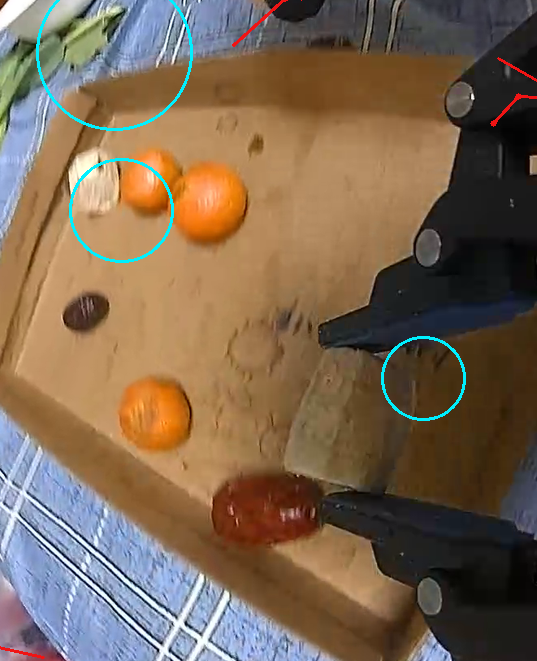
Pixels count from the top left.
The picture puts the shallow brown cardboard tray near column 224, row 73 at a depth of 23 centimetres.
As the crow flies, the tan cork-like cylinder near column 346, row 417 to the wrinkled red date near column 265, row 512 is 8 centimetres.
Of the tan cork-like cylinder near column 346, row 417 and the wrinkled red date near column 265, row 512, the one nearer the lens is the tan cork-like cylinder.
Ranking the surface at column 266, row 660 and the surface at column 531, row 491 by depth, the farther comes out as the surface at column 266, row 660.
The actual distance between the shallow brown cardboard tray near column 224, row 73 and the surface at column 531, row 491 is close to 23 centimetres.
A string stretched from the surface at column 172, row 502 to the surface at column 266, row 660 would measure 8 centimetres.
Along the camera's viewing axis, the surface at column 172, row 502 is 20 centimetres out.
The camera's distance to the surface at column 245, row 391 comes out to 21 centimetres.
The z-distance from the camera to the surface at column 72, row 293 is 29 centimetres.
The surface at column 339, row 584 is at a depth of 17 centimetres.
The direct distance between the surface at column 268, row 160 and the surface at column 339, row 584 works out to 19 centimetres.
